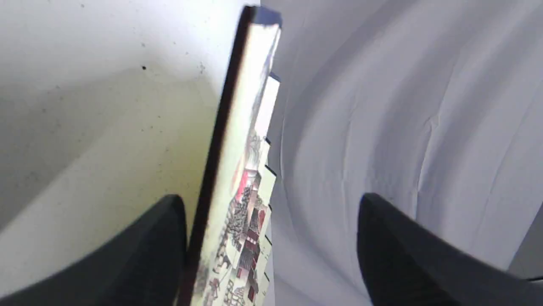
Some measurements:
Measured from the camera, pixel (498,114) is 1.22 m away.
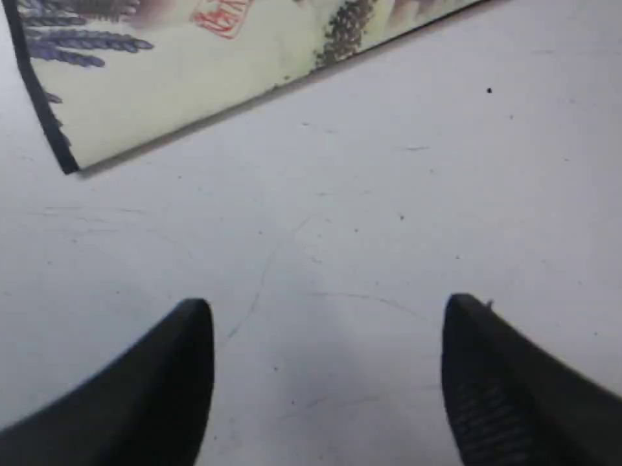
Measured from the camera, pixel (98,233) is 0.17 m away.
